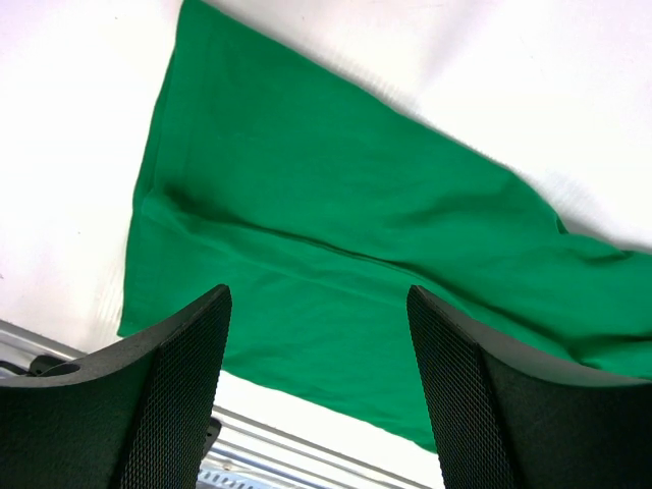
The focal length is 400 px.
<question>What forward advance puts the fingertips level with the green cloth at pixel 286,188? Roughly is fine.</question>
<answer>14 centimeters</answer>
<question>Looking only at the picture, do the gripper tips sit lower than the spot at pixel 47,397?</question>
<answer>no</answer>
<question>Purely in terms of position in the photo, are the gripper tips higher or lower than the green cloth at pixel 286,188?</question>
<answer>lower</answer>
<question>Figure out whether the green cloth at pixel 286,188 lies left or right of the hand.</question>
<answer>left</answer>
